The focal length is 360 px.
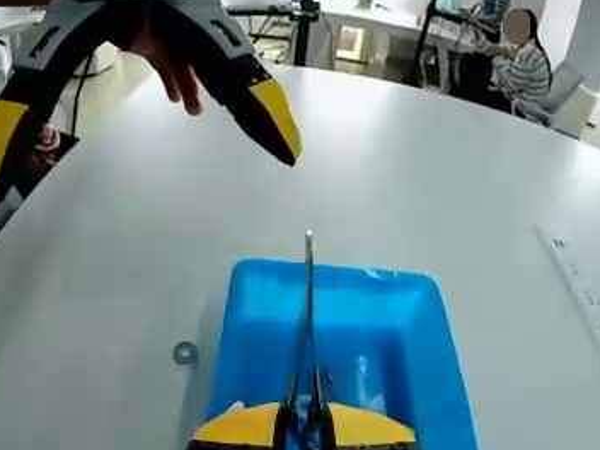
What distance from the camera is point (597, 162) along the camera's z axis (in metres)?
0.649

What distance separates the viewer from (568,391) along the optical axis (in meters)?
0.203

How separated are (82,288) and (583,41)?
4531mm

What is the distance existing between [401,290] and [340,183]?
18.3 centimetres

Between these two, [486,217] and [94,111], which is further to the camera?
[94,111]

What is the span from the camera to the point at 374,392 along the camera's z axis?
0.652 feet

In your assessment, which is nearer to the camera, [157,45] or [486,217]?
[157,45]

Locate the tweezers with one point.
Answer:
(305, 307)

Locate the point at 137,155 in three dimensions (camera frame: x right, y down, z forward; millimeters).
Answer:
(-184, -80, 374)

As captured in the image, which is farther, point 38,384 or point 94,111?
point 94,111

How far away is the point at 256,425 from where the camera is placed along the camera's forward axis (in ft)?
0.295

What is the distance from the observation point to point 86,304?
0.220m

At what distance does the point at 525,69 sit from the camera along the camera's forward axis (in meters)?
1.626

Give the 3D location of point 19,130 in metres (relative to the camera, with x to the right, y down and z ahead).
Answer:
(-0.126, -0.045, 0.122)

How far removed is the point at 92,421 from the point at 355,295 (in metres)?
0.177

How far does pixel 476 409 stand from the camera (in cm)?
19.4

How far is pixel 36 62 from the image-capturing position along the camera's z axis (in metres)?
0.129

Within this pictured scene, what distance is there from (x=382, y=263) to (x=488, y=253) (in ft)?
0.399
